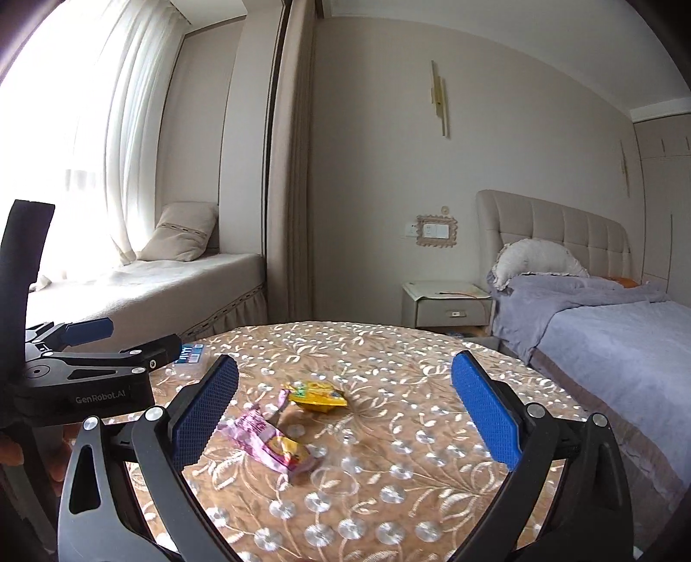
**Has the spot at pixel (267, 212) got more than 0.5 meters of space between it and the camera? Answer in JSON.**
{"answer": true}

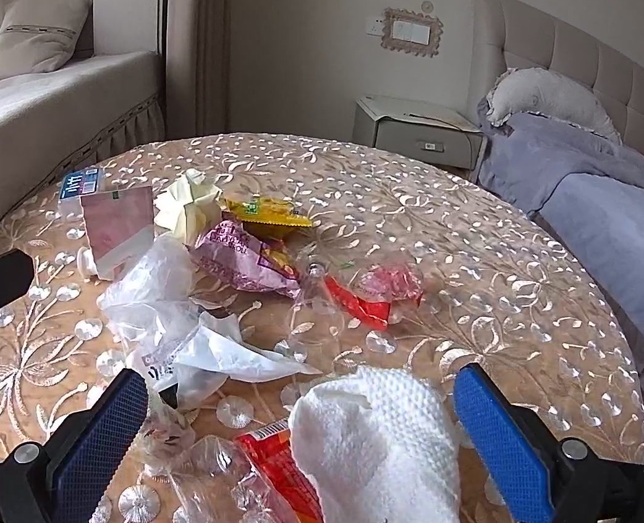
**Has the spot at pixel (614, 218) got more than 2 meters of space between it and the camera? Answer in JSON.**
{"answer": false}

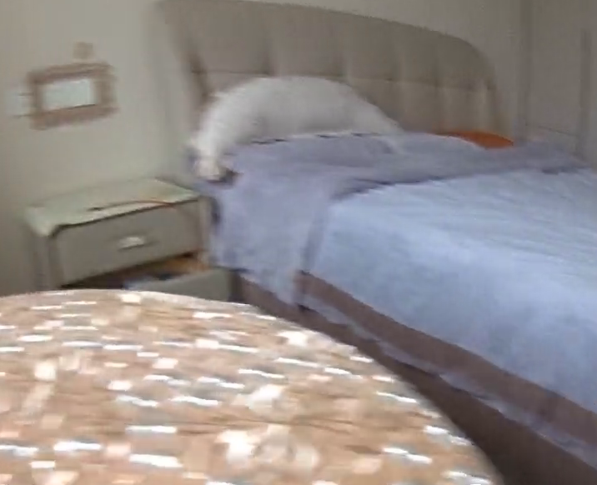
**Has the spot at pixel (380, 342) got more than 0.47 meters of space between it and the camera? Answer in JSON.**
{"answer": true}

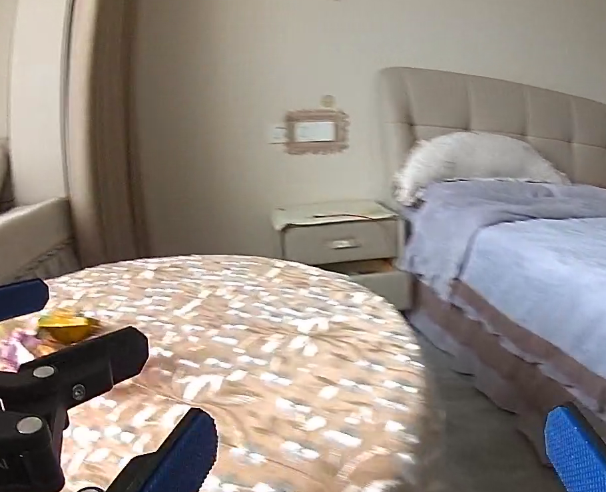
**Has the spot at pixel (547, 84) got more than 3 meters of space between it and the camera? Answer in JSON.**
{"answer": false}

